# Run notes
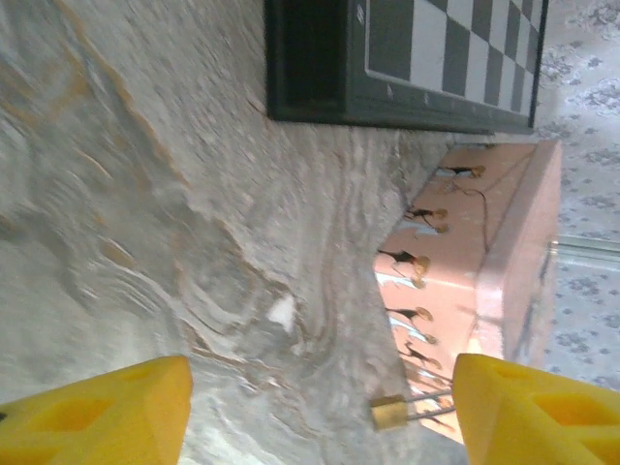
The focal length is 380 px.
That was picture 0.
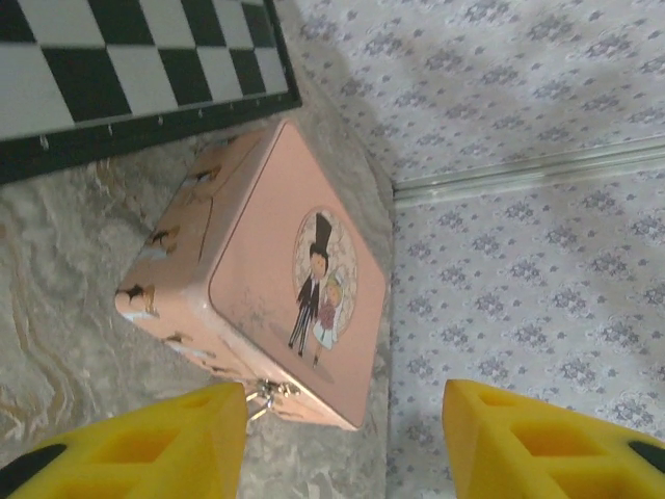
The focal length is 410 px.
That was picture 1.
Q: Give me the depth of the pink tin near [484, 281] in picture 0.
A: About 0.217 m from the camera.
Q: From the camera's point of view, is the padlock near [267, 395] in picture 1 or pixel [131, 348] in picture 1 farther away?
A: The padlock near [267, 395] in picture 1, by depth.
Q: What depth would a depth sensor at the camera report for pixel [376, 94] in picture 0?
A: Its depth is about 0.164 m.
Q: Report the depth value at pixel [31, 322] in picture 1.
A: I'd estimate 0.226 m.
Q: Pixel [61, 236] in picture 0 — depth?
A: I'd estimate 0.115 m.
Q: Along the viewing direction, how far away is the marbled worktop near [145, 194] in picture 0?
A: 0.133 m or so.
